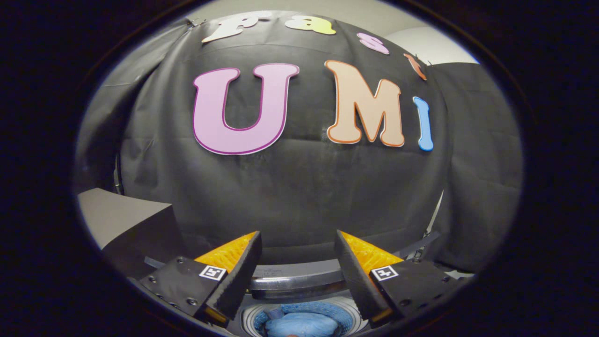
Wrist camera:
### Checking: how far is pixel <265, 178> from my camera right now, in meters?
approx. 0.389 m

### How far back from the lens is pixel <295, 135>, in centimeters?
approx. 37.6 cm

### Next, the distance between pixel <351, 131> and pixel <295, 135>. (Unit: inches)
approx. 5.9 in

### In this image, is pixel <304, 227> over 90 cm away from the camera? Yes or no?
no

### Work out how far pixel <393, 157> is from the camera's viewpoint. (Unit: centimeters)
approx. 45.1 cm

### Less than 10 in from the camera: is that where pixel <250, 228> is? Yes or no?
no

